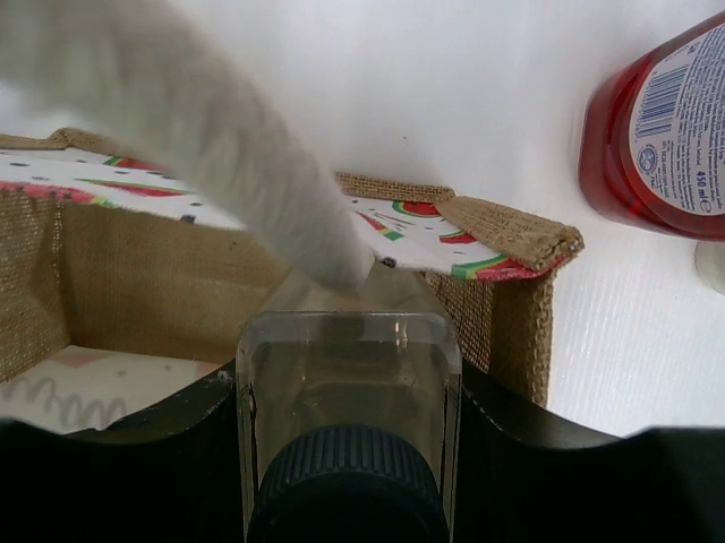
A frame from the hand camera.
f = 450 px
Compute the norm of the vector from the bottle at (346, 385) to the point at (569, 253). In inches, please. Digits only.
2.1
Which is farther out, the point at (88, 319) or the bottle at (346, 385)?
point at (88, 319)
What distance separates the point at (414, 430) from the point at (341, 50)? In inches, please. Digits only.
8.1
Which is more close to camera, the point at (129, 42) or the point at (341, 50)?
point at (129, 42)
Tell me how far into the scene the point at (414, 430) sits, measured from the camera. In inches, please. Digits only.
3.7
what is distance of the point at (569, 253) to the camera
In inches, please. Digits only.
3.6
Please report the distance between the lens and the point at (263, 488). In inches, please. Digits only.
3.2
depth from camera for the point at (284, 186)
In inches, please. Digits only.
3.9
